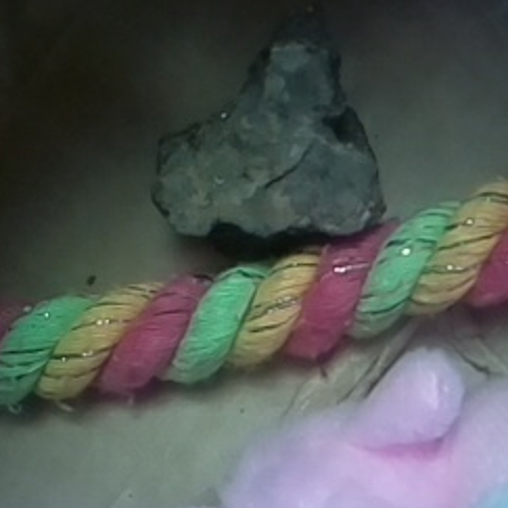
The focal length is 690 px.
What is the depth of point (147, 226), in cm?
13.3
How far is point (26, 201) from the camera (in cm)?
13.5
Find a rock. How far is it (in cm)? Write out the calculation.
Location: (274, 174)
Opposite edges: (156, 182), (353, 113)
Apparent size = sqrt((353 - 156)^2 + (182 - 113)^2) = 209 px
True size ≈ 3.2 cm
Distance from the camera = focal length * true size / apparent size = 690 * 3.2 / 209 = 10.6 cm
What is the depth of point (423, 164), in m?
0.128
